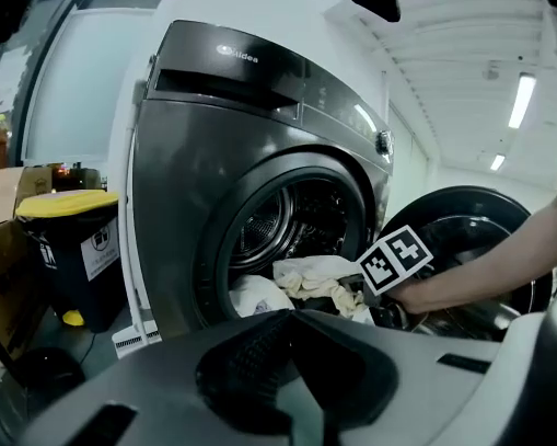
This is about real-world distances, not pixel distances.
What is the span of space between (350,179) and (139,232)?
1.238 feet

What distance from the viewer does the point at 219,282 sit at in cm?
24.2

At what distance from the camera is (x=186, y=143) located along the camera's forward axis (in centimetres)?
16.5

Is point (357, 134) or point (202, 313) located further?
point (357, 134)

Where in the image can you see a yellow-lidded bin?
[74,240]

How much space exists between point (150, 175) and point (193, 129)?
7.0cm

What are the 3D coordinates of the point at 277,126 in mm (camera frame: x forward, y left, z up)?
(207, 3, 131)

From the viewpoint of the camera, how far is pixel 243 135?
0.626 ft

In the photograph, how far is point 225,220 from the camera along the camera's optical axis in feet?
0.729

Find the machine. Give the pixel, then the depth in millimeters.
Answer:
[256,129], 196 millimeters

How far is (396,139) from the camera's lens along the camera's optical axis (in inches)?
86.51

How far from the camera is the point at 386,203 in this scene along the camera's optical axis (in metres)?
0.445

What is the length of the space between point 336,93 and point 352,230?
0.344 metres

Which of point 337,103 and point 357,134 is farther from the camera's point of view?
point 357,134

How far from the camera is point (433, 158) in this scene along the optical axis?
3.682m

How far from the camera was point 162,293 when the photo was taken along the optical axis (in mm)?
196

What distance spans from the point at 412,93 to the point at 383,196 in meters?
3.003

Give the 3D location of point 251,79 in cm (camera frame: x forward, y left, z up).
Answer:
(17.4, 3.7, 18.4)

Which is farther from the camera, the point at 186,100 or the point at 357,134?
the point at 357,134
